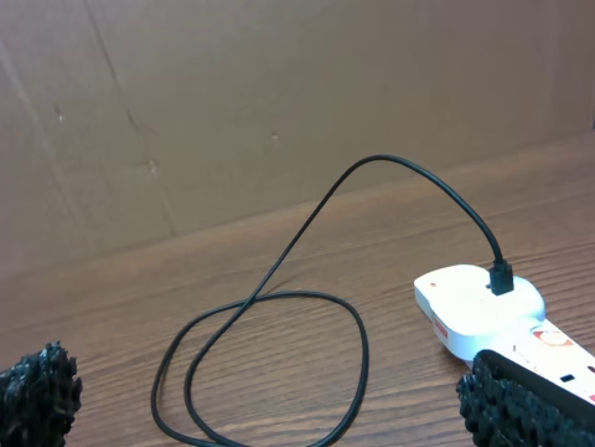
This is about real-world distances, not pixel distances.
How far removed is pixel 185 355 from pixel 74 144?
1.236 ft

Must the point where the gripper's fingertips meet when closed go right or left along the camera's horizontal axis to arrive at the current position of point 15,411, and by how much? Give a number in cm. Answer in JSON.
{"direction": "left", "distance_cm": 4.6}

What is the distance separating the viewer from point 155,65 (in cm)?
53.6

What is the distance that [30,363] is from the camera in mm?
77

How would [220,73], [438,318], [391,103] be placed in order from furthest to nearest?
1. [391,103]
2. [220,73]
3. [438,318]

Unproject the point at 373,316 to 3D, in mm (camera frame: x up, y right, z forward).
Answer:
(-85, 70, 376)

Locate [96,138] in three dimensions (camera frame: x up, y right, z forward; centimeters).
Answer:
(12.4, -29.5, 57.0)

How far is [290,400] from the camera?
0.313 meters

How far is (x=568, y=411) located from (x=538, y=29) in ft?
2.091

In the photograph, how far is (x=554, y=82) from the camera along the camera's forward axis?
59.0 cm

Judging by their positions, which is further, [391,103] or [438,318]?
[391,103]

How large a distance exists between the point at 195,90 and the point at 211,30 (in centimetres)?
8.1

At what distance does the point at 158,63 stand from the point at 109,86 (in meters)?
0.076

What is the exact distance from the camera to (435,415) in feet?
0.905

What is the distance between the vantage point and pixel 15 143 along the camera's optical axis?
0.564 m

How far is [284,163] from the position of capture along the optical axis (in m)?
0.609

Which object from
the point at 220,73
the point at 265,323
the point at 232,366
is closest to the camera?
the point at 232,366

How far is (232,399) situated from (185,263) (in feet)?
0.863

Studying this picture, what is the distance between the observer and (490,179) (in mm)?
560

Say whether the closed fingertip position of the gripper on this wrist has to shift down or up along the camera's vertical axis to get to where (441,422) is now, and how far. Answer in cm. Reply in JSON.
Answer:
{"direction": "down", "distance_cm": 9.7}

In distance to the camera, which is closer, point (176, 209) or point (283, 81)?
point (283, 81)

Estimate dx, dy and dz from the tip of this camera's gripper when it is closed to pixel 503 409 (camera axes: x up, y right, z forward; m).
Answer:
(-0.003, 0.047, -0.011)

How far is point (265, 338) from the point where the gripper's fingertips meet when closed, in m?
0.299

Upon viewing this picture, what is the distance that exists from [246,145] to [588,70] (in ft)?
1.635

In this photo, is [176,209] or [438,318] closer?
[438,318]

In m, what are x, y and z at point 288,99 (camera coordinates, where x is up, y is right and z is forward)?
(0.175, -0.014, 0.571)

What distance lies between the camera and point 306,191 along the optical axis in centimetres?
63.2
